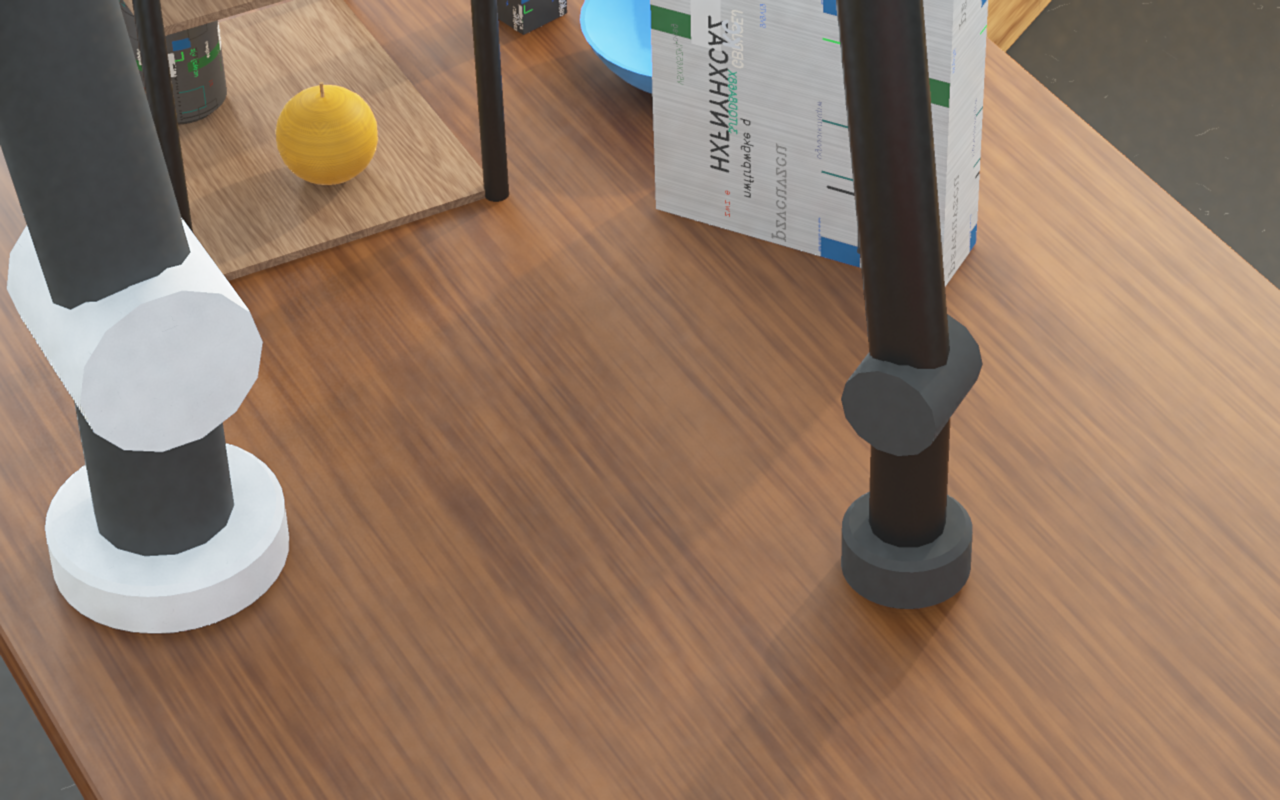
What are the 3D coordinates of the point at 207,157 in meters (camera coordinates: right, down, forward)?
(-0.277, -0.155, 2.119)

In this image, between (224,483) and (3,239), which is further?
(3,239)

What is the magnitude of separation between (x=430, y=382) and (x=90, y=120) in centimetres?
39.8

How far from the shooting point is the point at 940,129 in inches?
75.91

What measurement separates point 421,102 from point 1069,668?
25.31 inches

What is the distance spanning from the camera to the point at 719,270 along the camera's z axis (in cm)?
202.5

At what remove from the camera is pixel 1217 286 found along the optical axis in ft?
6.562

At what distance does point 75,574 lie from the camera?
178.5 cm

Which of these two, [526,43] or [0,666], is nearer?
[526,43]

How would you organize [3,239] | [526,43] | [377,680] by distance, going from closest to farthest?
[377,680], [3,239], [526,43]

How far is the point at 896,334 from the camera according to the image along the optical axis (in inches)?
66.44

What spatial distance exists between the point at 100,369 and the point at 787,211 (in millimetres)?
515

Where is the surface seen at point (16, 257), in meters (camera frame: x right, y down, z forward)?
(-0.326, -0.074, 1.732)

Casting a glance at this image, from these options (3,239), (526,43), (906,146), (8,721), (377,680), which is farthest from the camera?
(8,721)

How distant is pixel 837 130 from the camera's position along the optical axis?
1965mm

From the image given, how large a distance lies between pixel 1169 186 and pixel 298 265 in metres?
1.576

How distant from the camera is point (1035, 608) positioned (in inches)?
70.50

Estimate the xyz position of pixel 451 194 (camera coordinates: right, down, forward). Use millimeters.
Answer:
(-118, -129, 2082)

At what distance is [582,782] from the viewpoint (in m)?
1.701

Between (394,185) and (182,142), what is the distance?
5.86 inches

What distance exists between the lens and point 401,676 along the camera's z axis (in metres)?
1.764

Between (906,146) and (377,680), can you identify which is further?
(377,680)

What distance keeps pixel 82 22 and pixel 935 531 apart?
534mm
